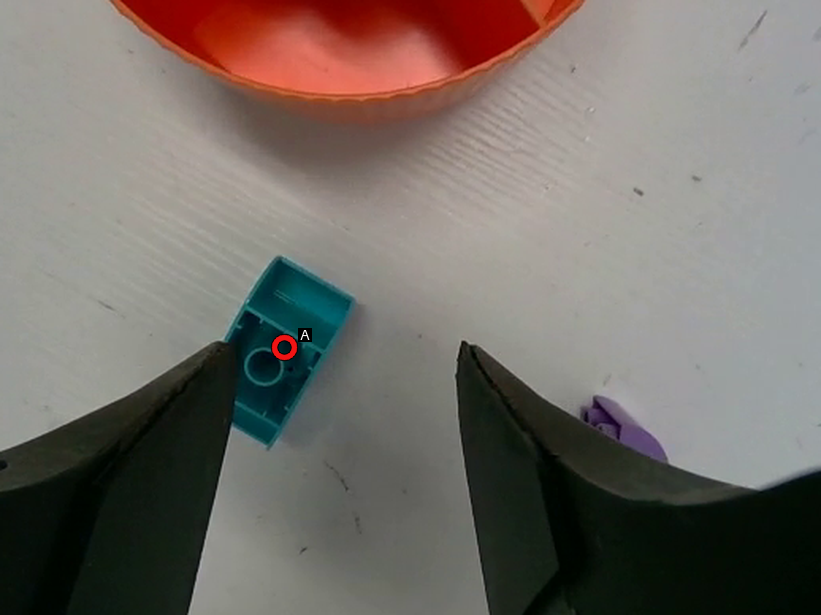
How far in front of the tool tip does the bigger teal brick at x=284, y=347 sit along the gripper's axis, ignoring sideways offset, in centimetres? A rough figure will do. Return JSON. {"estimate_cm": 3}
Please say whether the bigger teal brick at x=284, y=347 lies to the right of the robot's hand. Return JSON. {"estimate": false}
